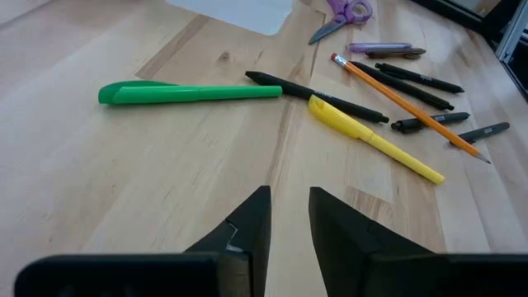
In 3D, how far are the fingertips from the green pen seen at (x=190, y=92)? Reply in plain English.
About 13 cm from the green pen seen at (x=190, y=92).

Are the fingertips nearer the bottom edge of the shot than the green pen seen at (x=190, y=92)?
Yes.

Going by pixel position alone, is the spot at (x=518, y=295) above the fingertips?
No.

